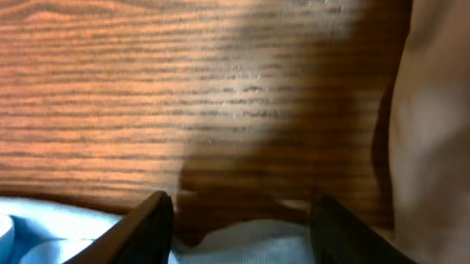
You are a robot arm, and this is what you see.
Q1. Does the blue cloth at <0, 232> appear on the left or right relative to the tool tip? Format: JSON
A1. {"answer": "left"}

